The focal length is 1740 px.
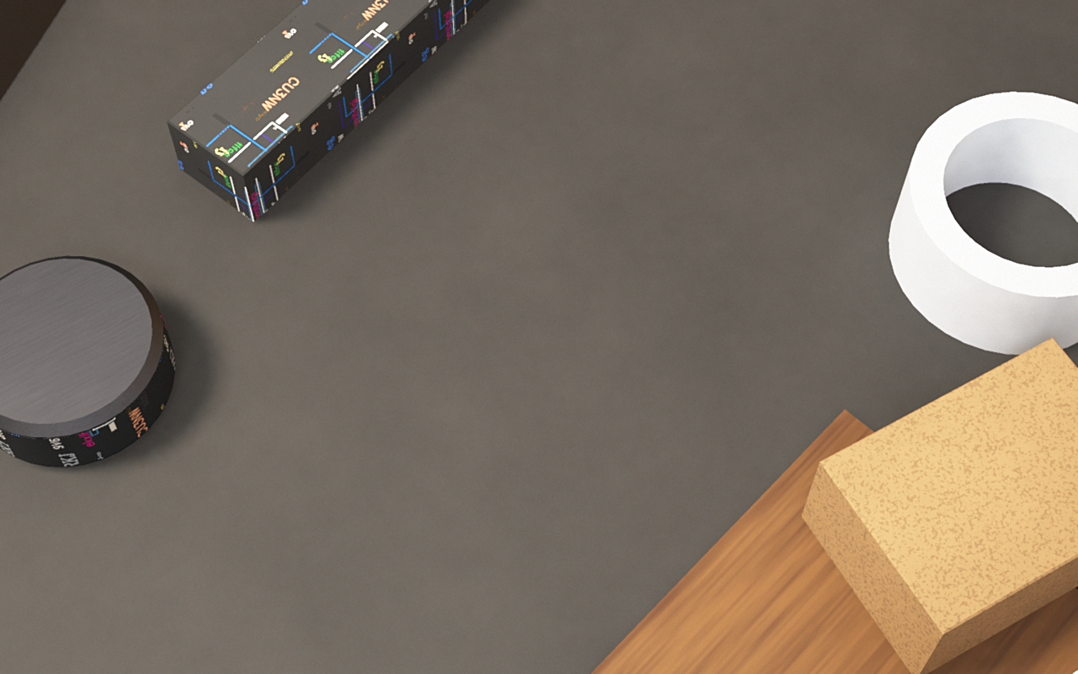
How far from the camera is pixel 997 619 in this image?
0.66m

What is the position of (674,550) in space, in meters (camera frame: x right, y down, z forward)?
(0.054, 0.086, 0.699)

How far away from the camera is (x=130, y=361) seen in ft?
2.30

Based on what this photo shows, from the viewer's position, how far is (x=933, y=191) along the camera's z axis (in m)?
0.73

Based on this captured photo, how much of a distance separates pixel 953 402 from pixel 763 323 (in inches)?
4.19

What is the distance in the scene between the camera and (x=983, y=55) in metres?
0.83

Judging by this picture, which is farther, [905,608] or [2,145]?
[2,145]

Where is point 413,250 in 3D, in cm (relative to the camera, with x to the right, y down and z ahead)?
(-5.6, -3.8, 76.9)

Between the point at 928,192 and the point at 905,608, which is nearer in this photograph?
the point at 905,608

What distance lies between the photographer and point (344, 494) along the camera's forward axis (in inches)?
27.97

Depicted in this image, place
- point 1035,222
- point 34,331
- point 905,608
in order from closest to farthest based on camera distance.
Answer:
point 905,608
point 34,331
point 1035,222

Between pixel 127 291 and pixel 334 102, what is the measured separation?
0.423 ft

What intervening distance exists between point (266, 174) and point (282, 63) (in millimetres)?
53

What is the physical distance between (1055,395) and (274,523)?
31.2 centimetres

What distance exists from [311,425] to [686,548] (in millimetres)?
164

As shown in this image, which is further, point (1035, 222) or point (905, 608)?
point (1035, 222)

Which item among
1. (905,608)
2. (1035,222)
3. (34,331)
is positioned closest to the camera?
(905,608)

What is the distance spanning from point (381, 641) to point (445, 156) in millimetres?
232

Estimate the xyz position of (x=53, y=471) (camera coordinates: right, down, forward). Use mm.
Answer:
(-199, 55, 715)

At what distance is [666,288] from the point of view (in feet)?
2.50

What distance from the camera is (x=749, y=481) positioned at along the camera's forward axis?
71.5cm

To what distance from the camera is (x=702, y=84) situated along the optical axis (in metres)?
0.82

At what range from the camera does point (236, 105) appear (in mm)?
762
